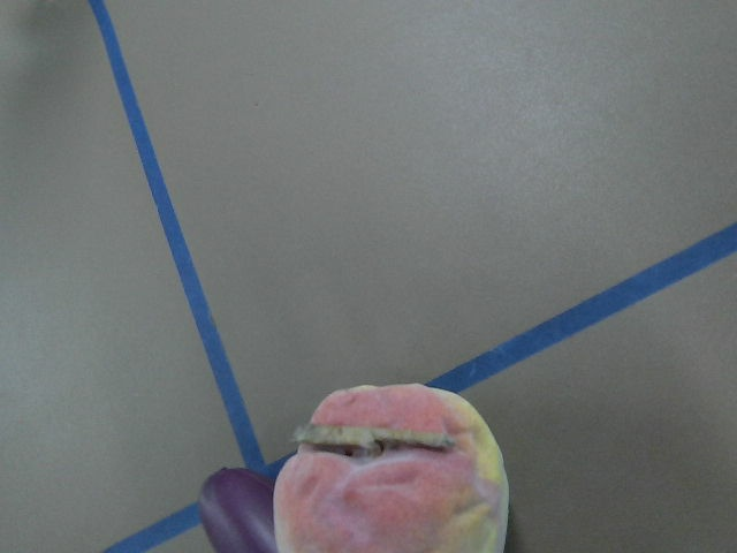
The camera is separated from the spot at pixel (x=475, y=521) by 15 centimeters.
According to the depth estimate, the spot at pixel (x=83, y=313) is 30 centimeters from the camera.
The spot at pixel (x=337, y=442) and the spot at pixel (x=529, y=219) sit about 13 centimeters from each other.
